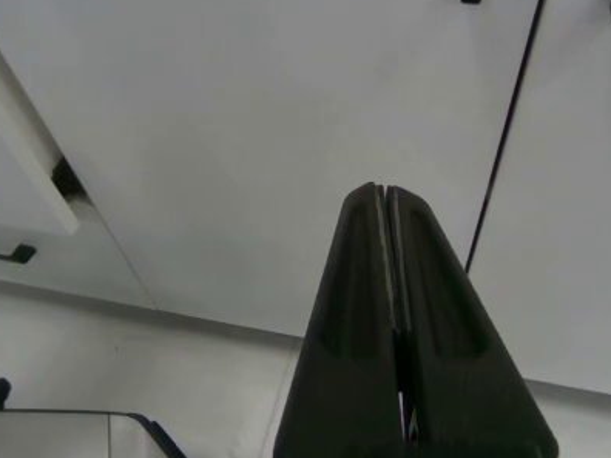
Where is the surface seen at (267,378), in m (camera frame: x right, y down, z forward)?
(-0.053, 0.222, 0.762)

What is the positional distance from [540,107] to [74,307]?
78.1 cm

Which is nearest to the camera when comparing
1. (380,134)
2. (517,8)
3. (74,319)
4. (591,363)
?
(517,8)

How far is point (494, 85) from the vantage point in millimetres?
332

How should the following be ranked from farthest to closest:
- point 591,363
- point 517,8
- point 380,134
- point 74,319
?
point 74,319
point 591,363
point 380,134
point 517,8

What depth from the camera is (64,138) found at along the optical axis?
1.576 feet

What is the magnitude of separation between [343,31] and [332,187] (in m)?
0.153

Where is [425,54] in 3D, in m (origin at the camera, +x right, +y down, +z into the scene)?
(0.080, -0.115, 0.326)

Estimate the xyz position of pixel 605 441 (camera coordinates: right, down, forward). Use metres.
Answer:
(0.419, 0.298, 0.673)

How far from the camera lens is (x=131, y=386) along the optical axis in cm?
77.2

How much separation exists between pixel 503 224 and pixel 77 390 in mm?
657

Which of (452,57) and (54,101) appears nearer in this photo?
(452,57)

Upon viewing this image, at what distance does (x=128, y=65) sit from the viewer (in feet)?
1.292

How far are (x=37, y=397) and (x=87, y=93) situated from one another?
542mm

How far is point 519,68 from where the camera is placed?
1.043 ft

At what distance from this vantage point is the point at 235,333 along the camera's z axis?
2.659 feet

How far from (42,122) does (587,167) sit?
46.3 cm

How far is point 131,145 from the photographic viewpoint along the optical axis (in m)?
0.465

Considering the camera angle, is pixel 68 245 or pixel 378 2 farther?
pixel 68 245

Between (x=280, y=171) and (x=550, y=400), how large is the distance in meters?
0.555

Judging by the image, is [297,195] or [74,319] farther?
[74,319]

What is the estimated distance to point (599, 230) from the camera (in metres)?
0.412

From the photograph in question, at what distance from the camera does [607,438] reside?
0.676m
